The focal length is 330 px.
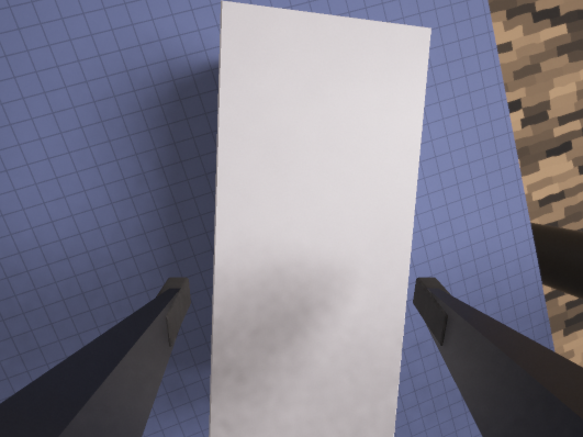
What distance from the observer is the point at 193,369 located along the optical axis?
282mm

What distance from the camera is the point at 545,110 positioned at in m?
1.090

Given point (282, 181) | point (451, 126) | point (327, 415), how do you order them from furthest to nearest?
point (451, 126), point (327, 415), point (282, 181)

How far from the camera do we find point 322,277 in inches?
7.57

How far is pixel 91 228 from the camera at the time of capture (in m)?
0.251

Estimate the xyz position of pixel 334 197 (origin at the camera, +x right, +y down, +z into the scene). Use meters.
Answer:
(0.025, -0.012, 0.187)

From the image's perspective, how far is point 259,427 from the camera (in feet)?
0.654

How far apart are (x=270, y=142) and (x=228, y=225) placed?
51 mm

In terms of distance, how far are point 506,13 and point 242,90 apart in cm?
124.7

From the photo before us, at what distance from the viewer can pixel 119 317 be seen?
26.4cm

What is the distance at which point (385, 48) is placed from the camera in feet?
0.588

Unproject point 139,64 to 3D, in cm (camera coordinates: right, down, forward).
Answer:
(-11.4, -11.7, 23.9)

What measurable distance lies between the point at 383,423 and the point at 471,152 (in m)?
0.234

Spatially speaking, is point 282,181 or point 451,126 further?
point 451,126

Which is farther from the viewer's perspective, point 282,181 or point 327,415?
point 327,415

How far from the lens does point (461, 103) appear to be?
0.289 meters

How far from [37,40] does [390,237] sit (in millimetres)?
280
